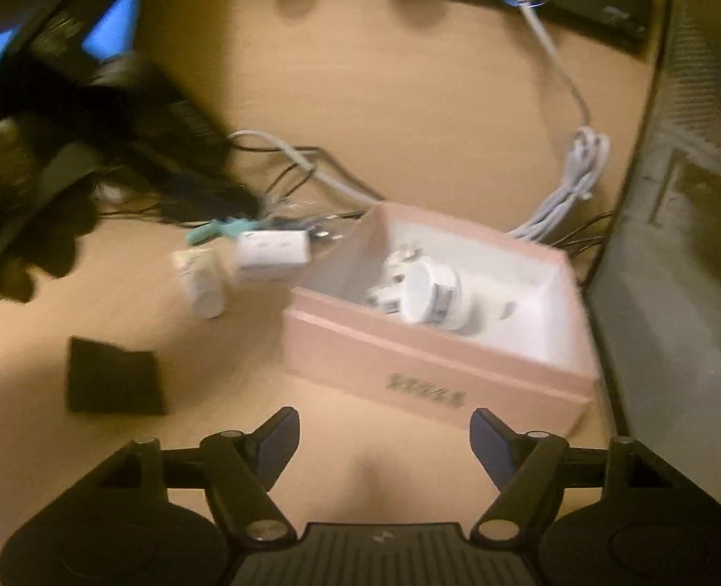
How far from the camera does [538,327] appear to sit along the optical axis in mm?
357

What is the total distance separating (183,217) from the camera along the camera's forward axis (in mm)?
458

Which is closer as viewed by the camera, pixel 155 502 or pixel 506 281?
pixel 155 502

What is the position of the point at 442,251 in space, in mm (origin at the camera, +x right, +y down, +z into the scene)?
(83, -42, 396)

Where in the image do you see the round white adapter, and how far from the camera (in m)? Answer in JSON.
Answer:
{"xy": [428, 294], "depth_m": 0.312}

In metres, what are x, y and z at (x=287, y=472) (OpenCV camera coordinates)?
(-0.044, 0.102, 0.210)

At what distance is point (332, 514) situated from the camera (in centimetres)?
19.1

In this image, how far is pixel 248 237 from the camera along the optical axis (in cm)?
39.5

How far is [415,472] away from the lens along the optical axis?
0.219m

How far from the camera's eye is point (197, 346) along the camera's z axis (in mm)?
287

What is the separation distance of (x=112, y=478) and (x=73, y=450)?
0.625ft

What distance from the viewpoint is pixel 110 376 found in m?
0.220

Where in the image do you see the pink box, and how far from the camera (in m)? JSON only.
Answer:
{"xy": [431, 365], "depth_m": 0.236}

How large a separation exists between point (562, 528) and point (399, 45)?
0.456 metres

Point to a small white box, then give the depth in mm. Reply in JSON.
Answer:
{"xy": [272, 247], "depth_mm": 382}

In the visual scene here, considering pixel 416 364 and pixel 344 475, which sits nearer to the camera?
pixel 344 475

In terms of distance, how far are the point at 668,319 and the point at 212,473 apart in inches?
10.85

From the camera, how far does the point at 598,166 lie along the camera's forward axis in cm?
32.1

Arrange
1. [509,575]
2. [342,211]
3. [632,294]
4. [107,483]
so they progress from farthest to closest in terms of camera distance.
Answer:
[342,211]
[632,294]
[107,483]
[509,575]

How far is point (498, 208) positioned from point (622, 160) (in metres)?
0.163
